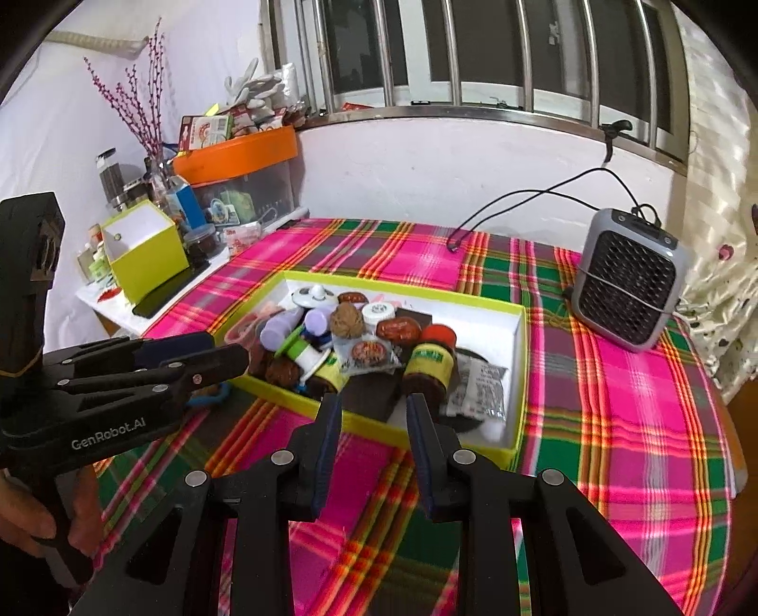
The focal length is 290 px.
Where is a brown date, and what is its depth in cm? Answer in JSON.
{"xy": [401, 330], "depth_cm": 22.2}
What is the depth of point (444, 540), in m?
0.142
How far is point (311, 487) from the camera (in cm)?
6.9
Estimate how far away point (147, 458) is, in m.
0.191
